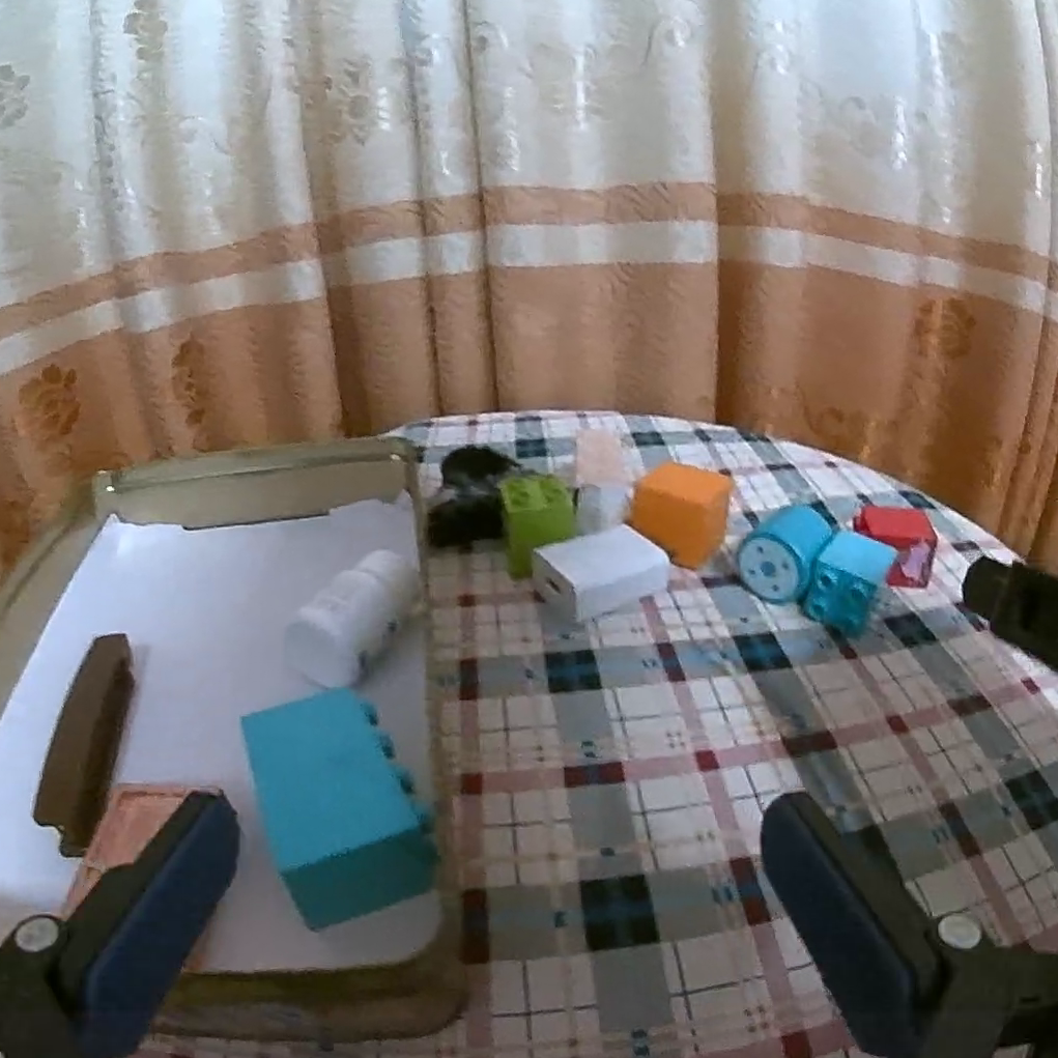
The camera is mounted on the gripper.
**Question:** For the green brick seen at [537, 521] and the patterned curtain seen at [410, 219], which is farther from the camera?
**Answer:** The patterned curtain.

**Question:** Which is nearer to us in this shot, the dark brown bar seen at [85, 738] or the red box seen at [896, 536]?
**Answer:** The dark brown bar.

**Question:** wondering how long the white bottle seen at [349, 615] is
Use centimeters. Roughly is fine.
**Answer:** Approx. 6 centimetres.

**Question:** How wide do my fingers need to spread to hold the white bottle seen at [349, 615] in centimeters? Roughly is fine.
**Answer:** Approx. 3 centimetres.

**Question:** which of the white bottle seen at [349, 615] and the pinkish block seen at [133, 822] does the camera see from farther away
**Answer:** The white bottle.

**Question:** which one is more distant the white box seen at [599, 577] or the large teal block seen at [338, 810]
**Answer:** The white box.

